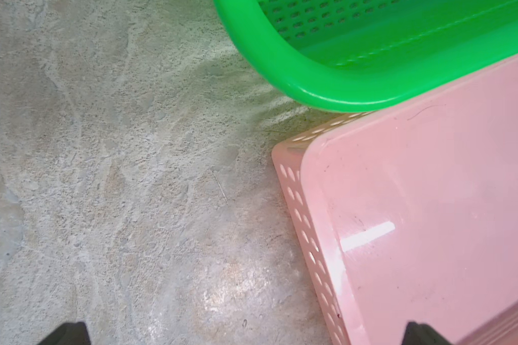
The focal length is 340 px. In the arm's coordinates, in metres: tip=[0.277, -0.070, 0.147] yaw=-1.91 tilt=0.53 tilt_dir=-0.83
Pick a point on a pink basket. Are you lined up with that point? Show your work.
Pink basket: at (498, 213)
Where the gripper would land: (194, 219)
Gap right in the picture ≈ 0.257 m
Gap up in the picture ≈ -0.009 m
Picture right, in the arm's axes = (cos(yaw), sin(yaw)) = (cos(-1.91), sin(-1.91)) = (-0.333, -0.943)
Picture up, in the arm's axes = (-sin(yaw), cos(yaw)) = (0.943, -0.333)
Move = gap right × picture right + gap up × picture up = 0.257 × (-0.333, -0.943) + (-0.009) × (0.943, -0.333) = (-0.094, -0.239) m
Goal = tip + move = (0.277, -0.070) + (-0.094, -0.239) = (0.183, -0.309) m
Length of the move = √((-0.094)² + (-0.239)²) = 0.257 m
Lined up (within 0.02 m)? 0.257 ≥ 0.02, so no
